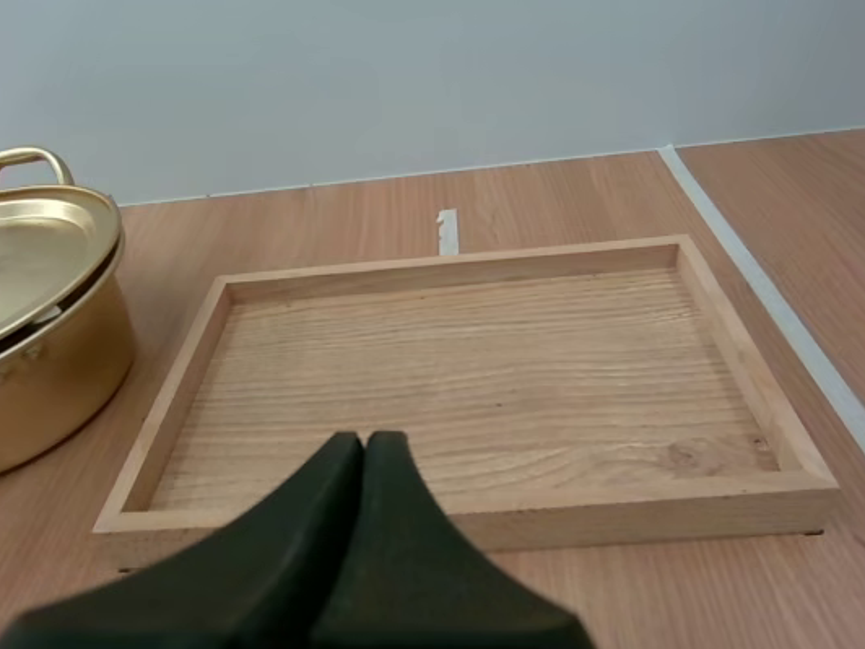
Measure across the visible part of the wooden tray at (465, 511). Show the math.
Actual span ≈ 25.7 cm
Edge pixels: (145, 422), (773, 382)
Span in the image = √((773 − 145)² + (422 − 382)²) = 629 px
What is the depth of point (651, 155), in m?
0.461
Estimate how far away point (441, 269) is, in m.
0.339
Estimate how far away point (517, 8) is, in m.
0.403
